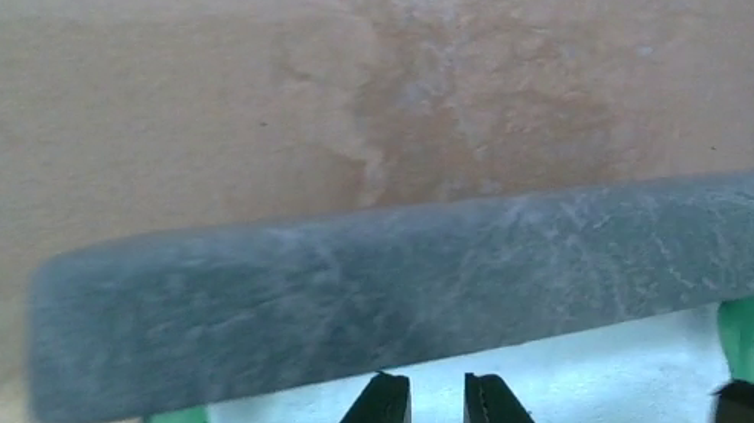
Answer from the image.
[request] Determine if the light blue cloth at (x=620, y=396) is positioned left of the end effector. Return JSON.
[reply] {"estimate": false}
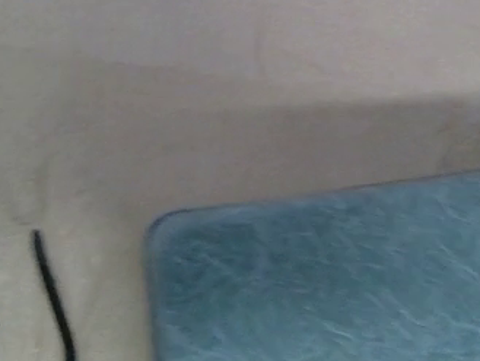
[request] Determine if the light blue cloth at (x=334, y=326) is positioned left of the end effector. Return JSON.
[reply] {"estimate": false}
